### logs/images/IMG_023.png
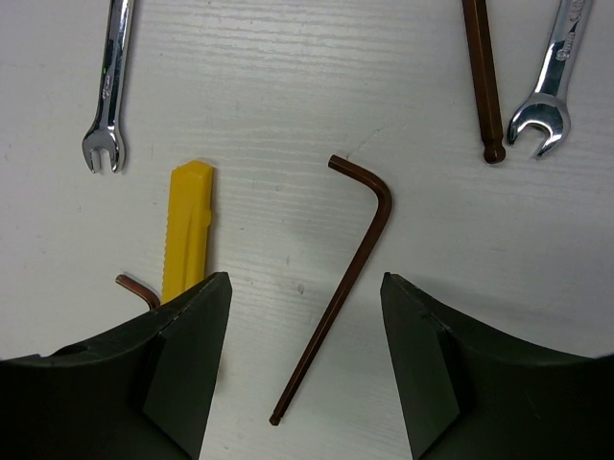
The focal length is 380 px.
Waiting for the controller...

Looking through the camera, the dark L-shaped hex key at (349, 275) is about 17.3 cm away.
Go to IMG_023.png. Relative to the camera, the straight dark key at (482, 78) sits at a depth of 14.0 cm.
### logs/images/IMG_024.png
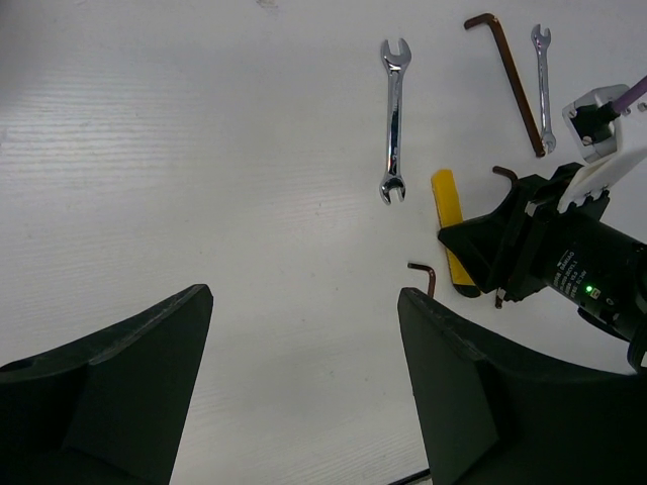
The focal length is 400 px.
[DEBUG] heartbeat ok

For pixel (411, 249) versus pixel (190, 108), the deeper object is pixel (411, 249).
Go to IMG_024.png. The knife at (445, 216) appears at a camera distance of 37.3 cm.
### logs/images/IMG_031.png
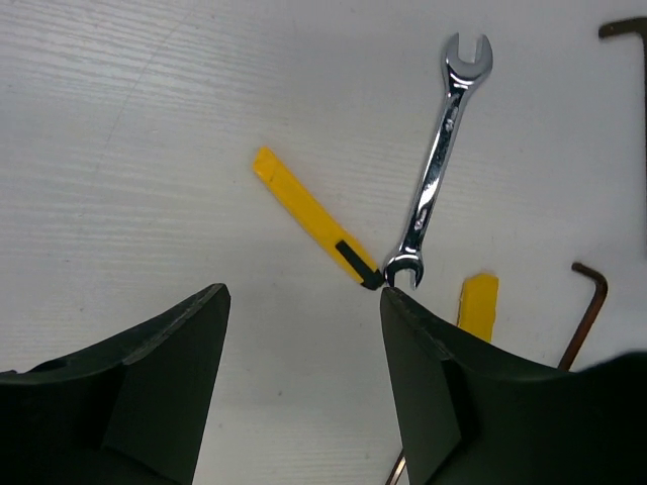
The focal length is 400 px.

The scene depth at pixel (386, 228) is 22.8 cm.
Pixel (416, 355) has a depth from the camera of 10.2 cm.
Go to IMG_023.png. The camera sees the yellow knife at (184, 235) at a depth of 18.7 cm.
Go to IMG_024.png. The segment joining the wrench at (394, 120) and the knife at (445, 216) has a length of 10.1 cm.
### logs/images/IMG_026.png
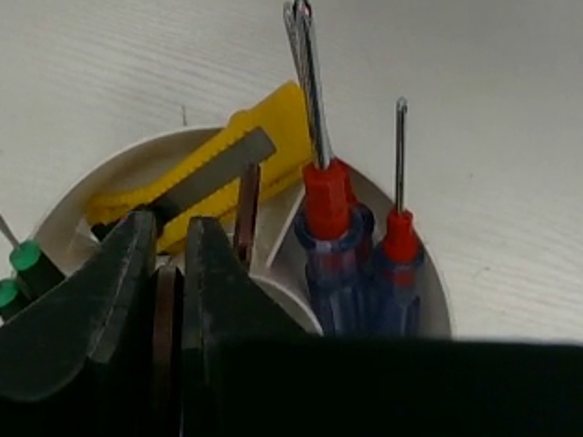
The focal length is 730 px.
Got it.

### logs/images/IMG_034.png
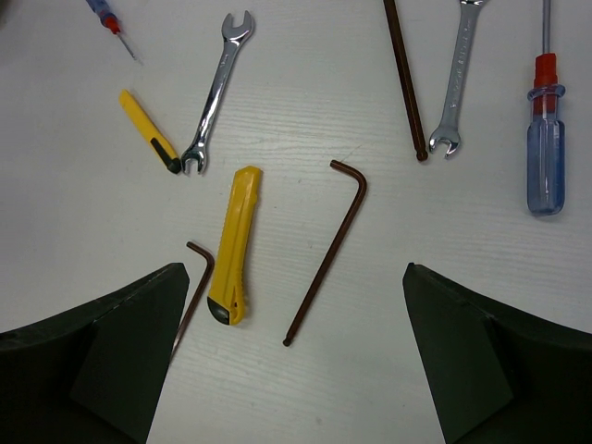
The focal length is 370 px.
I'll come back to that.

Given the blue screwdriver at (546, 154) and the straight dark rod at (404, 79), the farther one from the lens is the straight dark rod.
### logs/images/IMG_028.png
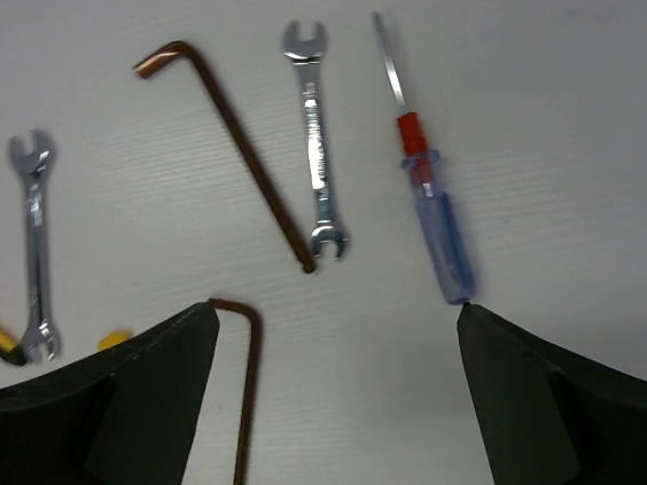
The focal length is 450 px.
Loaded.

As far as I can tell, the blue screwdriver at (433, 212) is 23.0 cm from the camera.
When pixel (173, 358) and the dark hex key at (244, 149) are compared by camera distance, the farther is the dark hex key at (244, 149).
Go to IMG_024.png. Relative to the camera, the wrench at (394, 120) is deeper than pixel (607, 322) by 10.9 cm.
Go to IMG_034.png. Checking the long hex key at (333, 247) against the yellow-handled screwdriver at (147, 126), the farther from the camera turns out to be the yellow-handled screwdriver.
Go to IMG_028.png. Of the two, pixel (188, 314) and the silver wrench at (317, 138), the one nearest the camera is pixel (188, 314).
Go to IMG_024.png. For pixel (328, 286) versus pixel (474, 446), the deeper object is pixel (328, 286).
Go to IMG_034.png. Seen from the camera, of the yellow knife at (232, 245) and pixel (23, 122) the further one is pixel (23, 122).
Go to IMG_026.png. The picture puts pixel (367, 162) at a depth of 33.0 cm.
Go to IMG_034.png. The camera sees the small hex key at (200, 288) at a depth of 30.4 cm.
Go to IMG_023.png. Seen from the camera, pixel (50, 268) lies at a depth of 23.0 cm.
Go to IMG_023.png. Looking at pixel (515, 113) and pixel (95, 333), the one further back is pixel (95, 333).
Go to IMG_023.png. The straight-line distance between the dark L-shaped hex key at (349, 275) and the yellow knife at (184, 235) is 8.3 cm.
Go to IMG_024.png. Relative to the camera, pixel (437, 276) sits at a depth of 38.0 cm.
